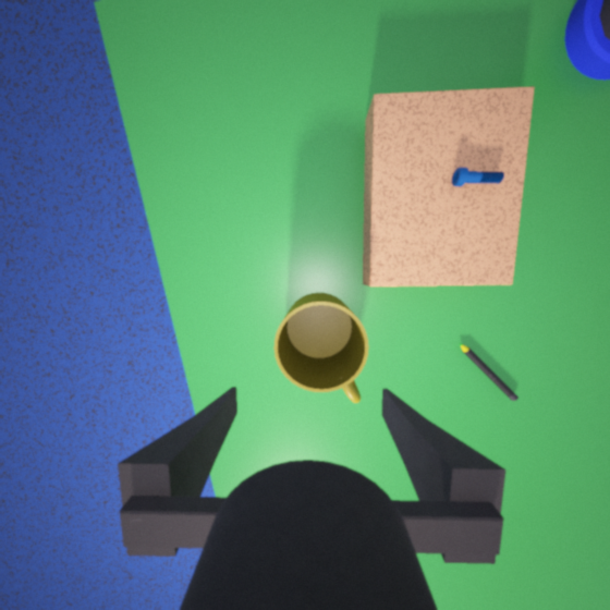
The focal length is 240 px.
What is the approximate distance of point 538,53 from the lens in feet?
0.80

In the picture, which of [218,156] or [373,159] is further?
[218,156]

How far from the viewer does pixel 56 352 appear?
4.062 feet

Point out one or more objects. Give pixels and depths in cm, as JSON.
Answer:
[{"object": "bolt", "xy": [475, 177], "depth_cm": 21.4}, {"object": "pen", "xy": [489, 373], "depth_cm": 28.4}, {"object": "box", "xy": [424, 197], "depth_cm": 22.9}, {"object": "mug", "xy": [321, 345], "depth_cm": 29.2}]

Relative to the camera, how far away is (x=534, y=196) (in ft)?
0.86

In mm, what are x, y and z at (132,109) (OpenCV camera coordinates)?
(-191, -216, 265)

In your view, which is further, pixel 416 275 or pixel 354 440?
pixel 354 440

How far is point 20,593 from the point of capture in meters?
1.49

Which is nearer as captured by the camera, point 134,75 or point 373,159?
point 373,159

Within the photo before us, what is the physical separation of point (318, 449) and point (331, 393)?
81 mm

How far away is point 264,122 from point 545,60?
0.29m

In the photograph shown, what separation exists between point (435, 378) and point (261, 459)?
25.0 centimetres

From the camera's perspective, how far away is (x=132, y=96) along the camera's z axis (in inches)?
10.34

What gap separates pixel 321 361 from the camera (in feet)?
0.93

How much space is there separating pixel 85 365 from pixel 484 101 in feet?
5.67

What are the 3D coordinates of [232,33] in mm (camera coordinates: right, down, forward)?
(-76, -283, 250)

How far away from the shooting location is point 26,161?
1.10 meters

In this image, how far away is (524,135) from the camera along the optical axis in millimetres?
218
